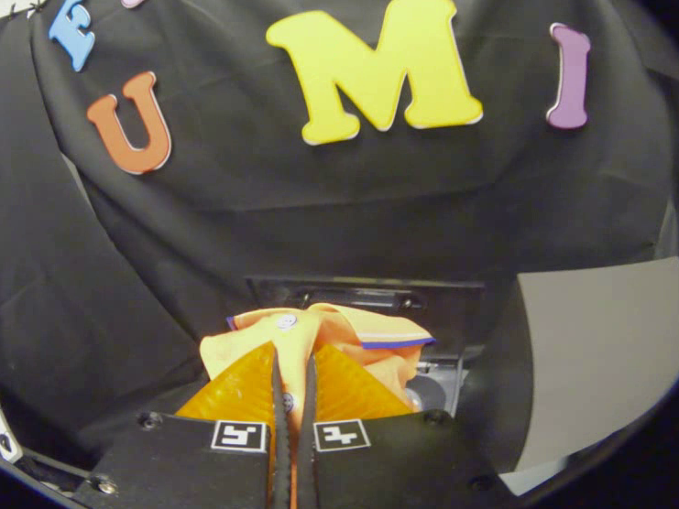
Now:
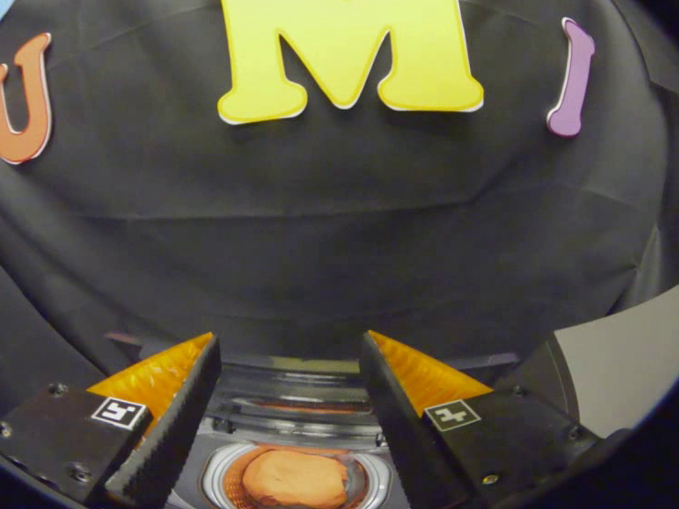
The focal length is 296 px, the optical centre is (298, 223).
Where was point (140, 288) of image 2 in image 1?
[244, 263]
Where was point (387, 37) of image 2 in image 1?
[406, 76]
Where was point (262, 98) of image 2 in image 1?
[330, 126]
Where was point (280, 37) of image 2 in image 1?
[336, 84]
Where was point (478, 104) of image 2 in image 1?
[479, 116]
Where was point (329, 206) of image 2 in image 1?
[383, 194]
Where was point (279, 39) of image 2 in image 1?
[335, 86]
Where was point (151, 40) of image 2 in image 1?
[243, 85]
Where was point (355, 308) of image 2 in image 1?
[408, 271]
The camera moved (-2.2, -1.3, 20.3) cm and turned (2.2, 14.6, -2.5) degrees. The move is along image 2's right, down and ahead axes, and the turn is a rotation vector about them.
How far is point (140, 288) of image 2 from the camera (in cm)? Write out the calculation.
Same point in image 1: (244, 263)
Lens distortion: too large to triangulate
Estimated depth ≈ 56.6 cm
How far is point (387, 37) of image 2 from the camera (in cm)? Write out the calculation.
Same point in image 1: (406, 76)
Lens distortion: too large to triangulate
Estimated depth ≈ 28.3 cm
